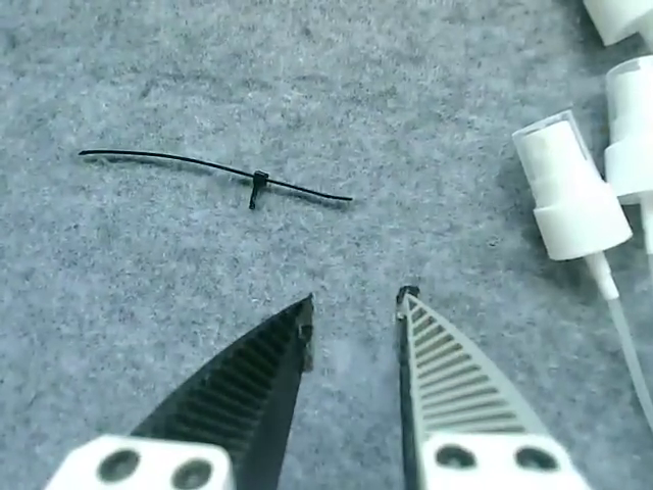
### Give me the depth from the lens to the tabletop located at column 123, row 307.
17.6cm, roughly.

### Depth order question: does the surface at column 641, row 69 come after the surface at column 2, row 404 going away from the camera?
no

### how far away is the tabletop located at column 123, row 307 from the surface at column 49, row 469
My estimate is 6.8cm.

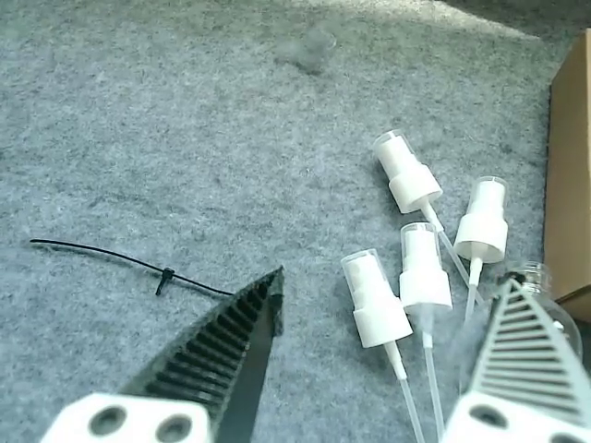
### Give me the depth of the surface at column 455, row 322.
19.9cm, roughly.

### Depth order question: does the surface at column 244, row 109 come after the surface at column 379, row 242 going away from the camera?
yes

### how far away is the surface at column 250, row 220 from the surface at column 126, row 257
My estimate is 6.5cm.

